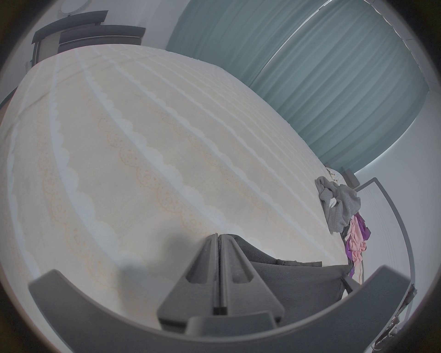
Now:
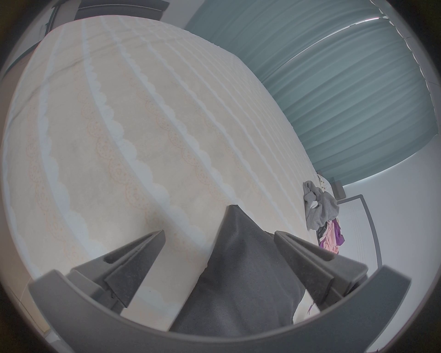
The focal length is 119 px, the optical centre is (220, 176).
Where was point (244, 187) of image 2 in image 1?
[240, 205]
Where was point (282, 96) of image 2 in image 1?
[274, 95]
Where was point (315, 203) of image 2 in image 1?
[334, 200]
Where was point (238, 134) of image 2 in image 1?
[223, 137]
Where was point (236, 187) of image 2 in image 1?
[226, 207]
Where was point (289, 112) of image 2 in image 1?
[284, 110]
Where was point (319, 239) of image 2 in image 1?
[344, 239]
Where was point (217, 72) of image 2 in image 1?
[194, 79]
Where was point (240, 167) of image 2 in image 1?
[230, 178]
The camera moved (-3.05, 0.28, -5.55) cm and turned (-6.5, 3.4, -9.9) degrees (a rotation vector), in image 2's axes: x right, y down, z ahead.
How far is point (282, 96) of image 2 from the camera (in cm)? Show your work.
Match in image 1: (274, 95)
Lens distortion: too large to triangulate
Estimated depth ≈ 111.1 cm
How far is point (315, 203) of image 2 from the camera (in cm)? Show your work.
Match in image 1: (334, 200)
Lens distortion: too large to triangulate
Estimated depth ≈ 38.8 cm
